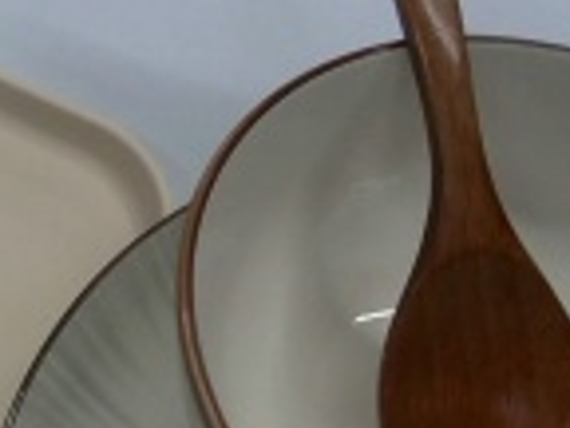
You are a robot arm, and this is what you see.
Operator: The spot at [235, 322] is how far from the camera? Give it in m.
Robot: roughly 0.161 m
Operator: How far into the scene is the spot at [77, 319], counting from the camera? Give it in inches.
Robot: roughly 6.6 in
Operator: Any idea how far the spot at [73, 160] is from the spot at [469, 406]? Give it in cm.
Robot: roughly 11.6 cm
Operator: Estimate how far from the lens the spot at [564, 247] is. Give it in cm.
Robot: roughly 18.3 cm
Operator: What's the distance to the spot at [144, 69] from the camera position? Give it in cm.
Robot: roughly 25.1 cm
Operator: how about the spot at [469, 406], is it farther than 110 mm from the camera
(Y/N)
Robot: Y
